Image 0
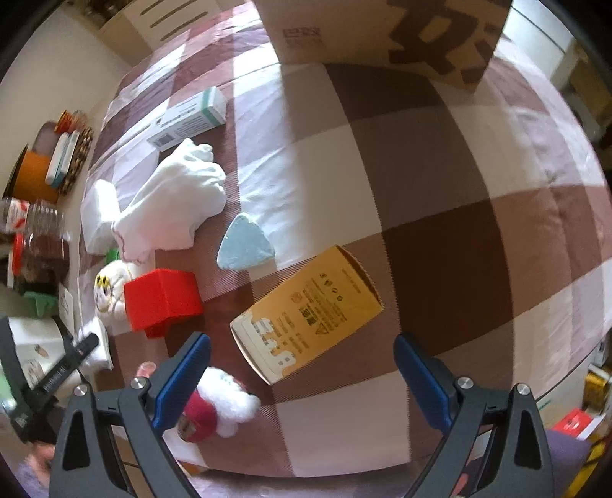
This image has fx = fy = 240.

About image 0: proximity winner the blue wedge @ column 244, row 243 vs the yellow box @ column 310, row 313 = the yellow box
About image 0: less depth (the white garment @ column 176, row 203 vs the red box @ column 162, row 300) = the red box
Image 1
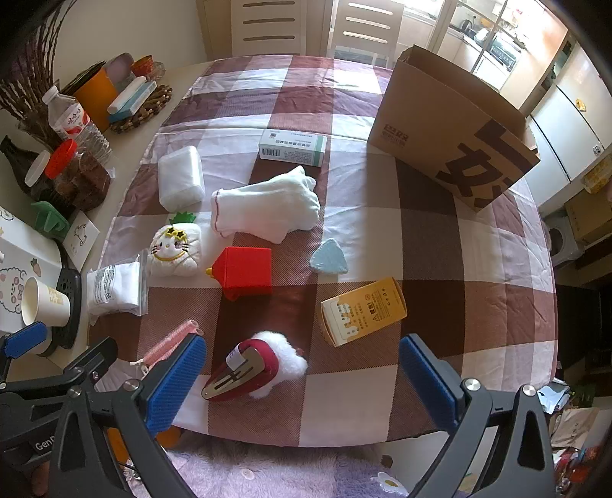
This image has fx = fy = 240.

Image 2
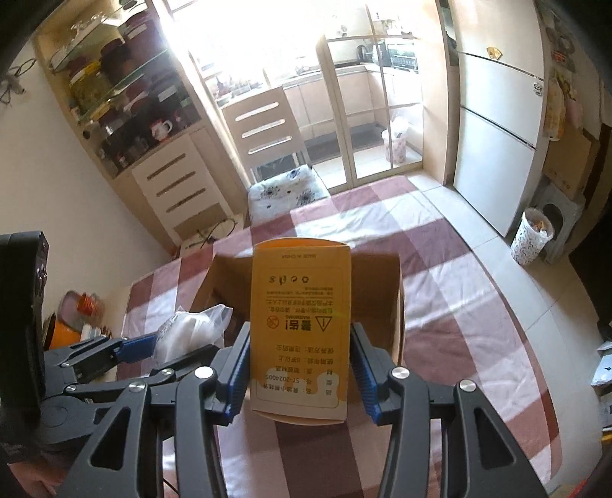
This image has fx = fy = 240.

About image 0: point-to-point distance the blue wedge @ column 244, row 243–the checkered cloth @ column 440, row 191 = 6.2 inches
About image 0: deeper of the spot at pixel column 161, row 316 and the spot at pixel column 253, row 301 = the spot at pixel column 253, row 301
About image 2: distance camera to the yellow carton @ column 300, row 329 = 3.8 inches
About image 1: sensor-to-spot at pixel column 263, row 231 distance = 10.3 inches
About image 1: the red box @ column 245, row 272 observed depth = 8.6 inches
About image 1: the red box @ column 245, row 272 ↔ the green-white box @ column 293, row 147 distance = 7.3 inches
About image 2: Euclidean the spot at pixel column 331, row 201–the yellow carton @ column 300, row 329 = 19.4 inches
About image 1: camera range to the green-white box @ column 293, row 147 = 11.4 inches
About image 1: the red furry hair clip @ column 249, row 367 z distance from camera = 7.8 inches
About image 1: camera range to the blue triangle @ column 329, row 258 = 10.0 inches
